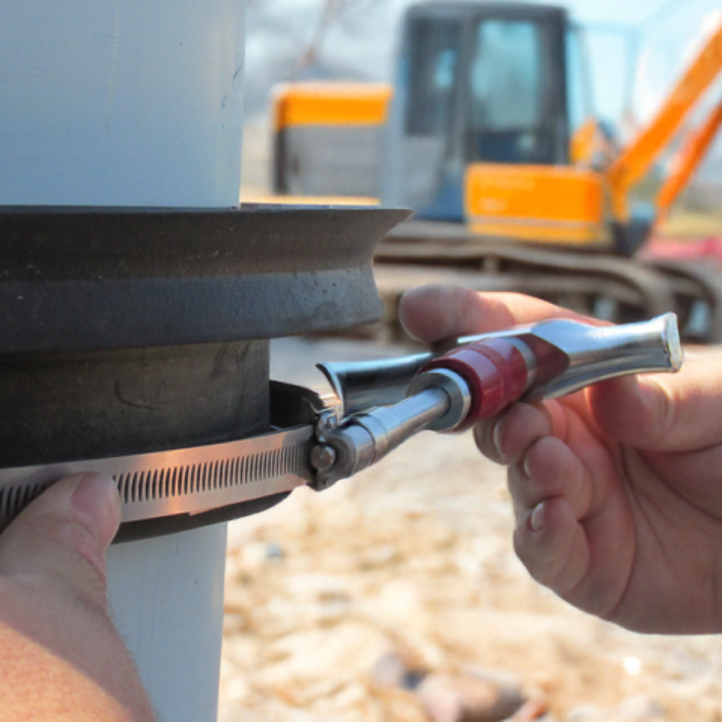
the red tool grip est. width - 3 centimetres
